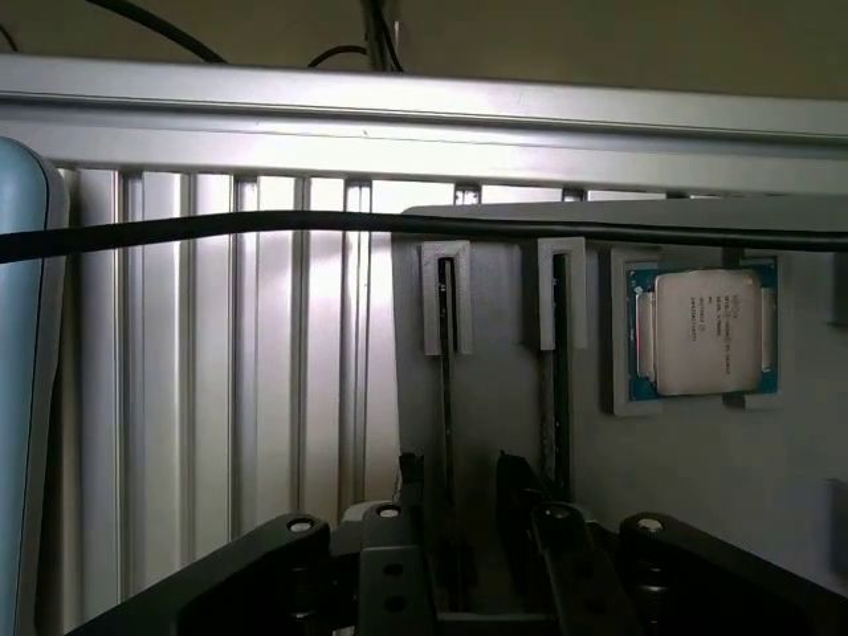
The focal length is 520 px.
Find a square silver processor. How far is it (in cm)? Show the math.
Position in the image: (705, 338)
Edge pixels: (699, 271), (704, 394)
Apparent size = sqrt((704 - 699)^2 + (394 - 271)^2) = 123 px
True size ≈ 4.2 cm
Depth = focal length * true size / apparent size = 520 * 4.2 / 123 = 17.8 cm
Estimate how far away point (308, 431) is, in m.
0.193
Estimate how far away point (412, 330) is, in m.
0.185
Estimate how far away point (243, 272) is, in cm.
19.0
